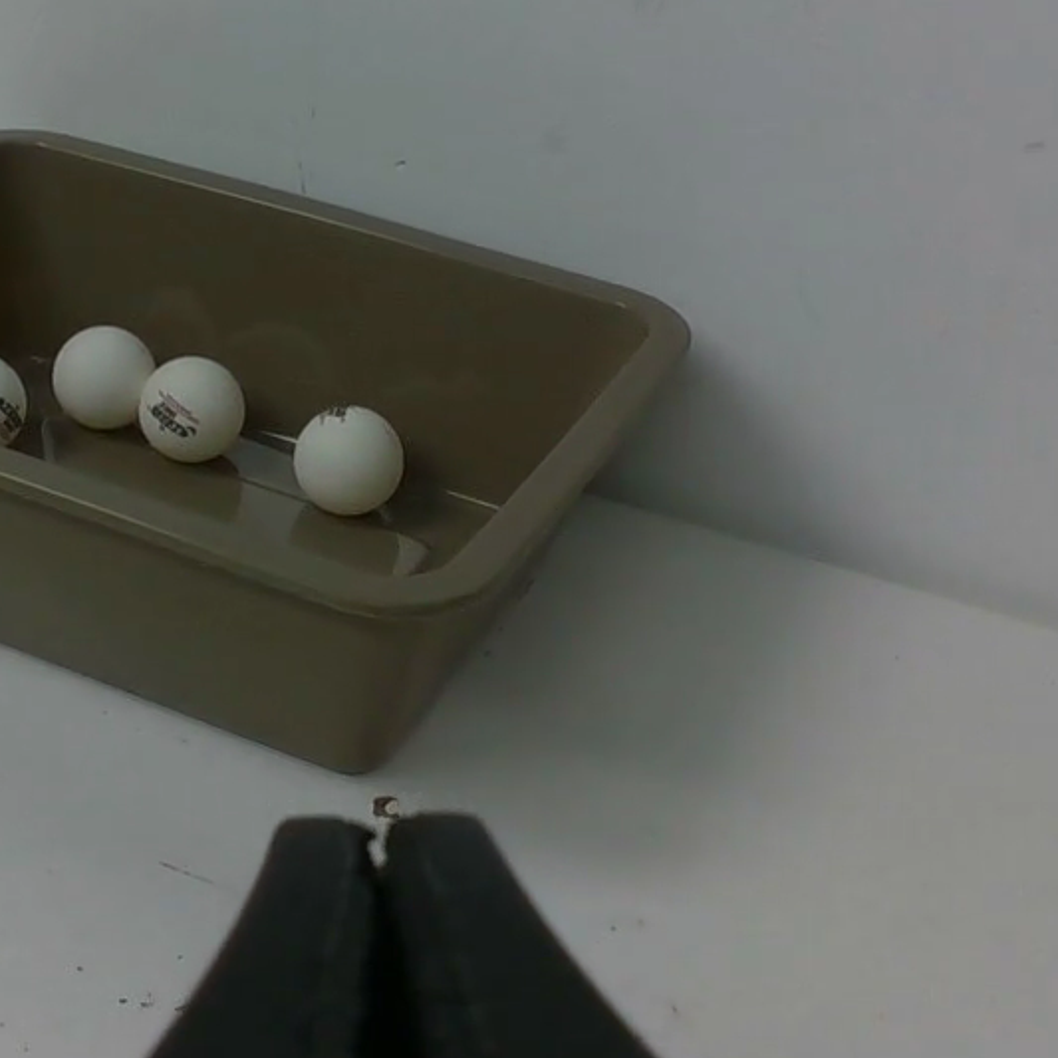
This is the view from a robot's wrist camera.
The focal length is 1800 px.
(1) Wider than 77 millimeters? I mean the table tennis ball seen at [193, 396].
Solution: no
